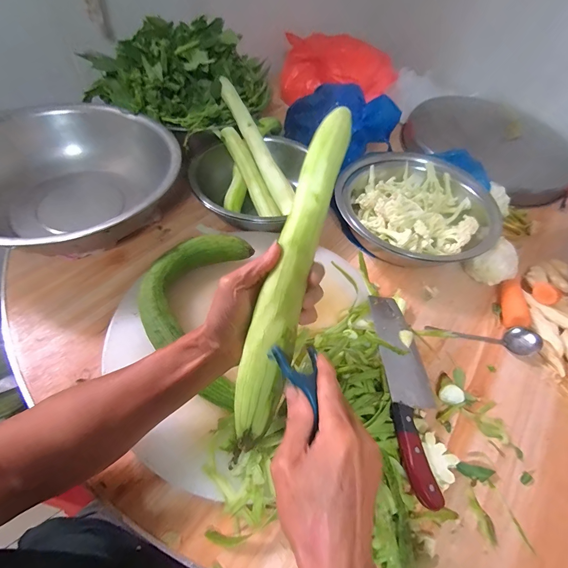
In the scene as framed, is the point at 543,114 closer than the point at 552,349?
No

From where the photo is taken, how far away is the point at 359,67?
0.879 m

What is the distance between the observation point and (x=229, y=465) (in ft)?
1.230

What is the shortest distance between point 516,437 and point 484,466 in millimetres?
75

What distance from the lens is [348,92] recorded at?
2.179 ft

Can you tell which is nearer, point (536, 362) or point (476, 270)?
point (536, 362)

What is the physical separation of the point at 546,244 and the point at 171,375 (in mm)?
793

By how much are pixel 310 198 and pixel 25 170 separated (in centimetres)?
56.8

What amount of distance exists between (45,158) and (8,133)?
0.059 meters

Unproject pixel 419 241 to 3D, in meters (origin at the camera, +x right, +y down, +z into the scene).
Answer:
(0.241, -0.075, 0.581)

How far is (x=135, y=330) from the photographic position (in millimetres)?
478

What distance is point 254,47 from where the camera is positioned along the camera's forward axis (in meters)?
1.274

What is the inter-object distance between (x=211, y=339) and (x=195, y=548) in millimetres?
236

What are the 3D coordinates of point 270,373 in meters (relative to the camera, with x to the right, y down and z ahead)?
(-0.012, 0.083, 0.300)

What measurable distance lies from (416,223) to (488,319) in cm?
20.9

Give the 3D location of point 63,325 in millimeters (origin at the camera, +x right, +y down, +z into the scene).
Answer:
(-335, 63, 497)

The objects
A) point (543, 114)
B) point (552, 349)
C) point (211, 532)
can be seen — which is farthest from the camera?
point (543, 114)

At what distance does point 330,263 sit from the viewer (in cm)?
57.2

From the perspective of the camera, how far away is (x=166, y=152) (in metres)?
0.578

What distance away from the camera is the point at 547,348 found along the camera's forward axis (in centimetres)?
52.4

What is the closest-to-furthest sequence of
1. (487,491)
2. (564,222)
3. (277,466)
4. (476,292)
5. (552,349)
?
(277,466)
(487,491)
(552,349)
(476,292)
(564,222)

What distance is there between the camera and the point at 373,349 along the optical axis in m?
0.469

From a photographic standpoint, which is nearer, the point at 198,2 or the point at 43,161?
the point at 43,161
